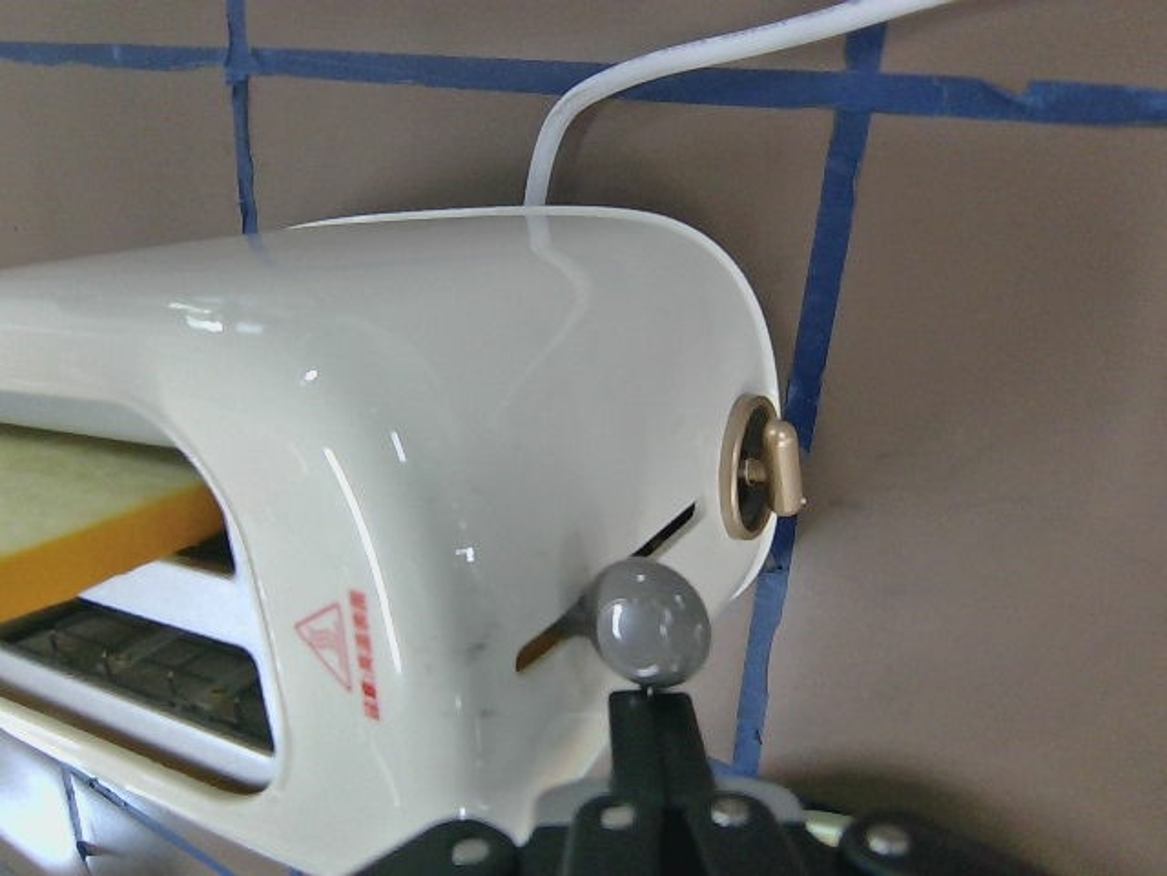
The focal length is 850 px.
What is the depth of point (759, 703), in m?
0.302
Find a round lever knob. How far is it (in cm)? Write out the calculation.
Position in the image: (651, 623)
Edges: (592, 581), (700, 663)
Size in pixels = sqrt((700 - 592)**2 + (663 - 581)**2) = 136 px
Actual size ~ 2.5 cm
Depth = focal length * actual size / size in pixels = 850 * 2.5 / 136 = 15.6 cm
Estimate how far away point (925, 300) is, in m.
0.236
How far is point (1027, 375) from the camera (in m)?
0.228
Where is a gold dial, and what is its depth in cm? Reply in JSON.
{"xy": [761, 471], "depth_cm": 22.7}
